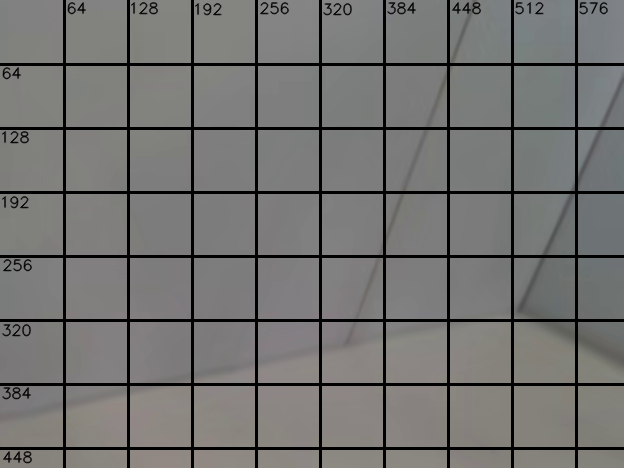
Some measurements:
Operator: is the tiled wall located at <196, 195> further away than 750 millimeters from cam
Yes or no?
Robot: No
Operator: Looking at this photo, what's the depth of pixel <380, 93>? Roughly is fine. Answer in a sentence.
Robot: In camera coordinates, pixel <380, 93> has a depth of 397 millimeters.
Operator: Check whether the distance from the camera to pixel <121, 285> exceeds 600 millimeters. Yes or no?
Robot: No
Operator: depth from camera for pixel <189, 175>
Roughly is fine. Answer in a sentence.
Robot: Seen from the camera, pixel <189, 175> lies at a depth of 333 millimeters.
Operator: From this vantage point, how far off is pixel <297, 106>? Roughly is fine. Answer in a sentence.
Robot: Pixel <297, 106> sits 358 millimeters from the camera.
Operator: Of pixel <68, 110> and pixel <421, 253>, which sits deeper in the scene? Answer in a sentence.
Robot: Of pixel <68, 110> and pixel <421, 253>, the more distant from the viewpoint is pixel <421, 253>.
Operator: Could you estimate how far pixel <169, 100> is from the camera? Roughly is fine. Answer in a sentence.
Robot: The depth of pixel <169, 100> is 304 millimeters.
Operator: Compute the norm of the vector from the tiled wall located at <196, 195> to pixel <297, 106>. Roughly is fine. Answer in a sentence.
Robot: The distance separating the tiled wall located at <196, 195> and pixel <297, 106> is roughly 81 millimeters.
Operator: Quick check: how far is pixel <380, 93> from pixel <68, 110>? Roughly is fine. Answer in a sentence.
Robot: From pixel <380, 93> to pixel <68, 110> it is 204 millimeters.
